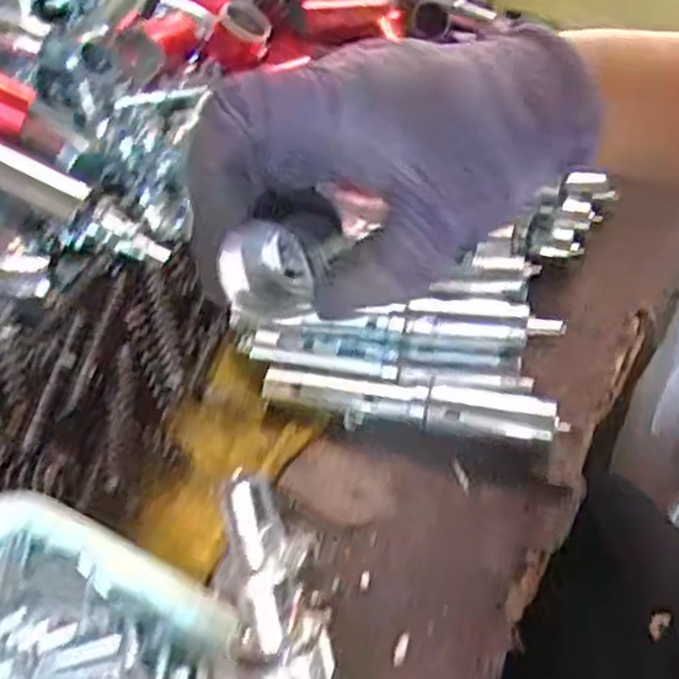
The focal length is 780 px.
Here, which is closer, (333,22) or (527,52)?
(527,52)

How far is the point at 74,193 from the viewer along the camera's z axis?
1.387ft

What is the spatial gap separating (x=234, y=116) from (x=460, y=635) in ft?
0.741

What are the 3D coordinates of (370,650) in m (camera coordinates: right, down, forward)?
(0.014, 0.122, 0.318)

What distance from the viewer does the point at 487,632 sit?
1.073 ft

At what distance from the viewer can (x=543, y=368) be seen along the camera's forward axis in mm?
414

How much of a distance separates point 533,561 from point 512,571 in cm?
1.1

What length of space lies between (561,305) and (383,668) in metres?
0.223

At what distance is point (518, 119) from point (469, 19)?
42.4 cm

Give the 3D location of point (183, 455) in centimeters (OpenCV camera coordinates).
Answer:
(-6.9, 5.2, 36.9)

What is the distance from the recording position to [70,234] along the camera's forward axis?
1.399ft

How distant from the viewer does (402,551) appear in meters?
0.348

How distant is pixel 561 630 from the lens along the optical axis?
1.665ft

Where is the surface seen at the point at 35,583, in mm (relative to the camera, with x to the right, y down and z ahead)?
(-108, 87, 306)

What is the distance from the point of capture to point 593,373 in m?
0.415

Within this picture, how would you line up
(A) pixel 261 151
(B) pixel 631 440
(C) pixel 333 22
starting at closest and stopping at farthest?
(A) pixel 261 151
(C) pixel 333 22
(B) pixel 631 440

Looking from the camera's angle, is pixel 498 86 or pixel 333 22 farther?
pixel 333 22

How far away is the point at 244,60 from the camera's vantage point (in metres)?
0.516

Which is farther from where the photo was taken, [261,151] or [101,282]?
[101,282]

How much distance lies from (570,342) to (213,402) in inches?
7.64

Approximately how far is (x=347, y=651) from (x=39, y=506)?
0.130 m

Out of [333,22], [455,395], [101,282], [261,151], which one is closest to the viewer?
[261,151]

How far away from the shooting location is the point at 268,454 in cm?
37.9
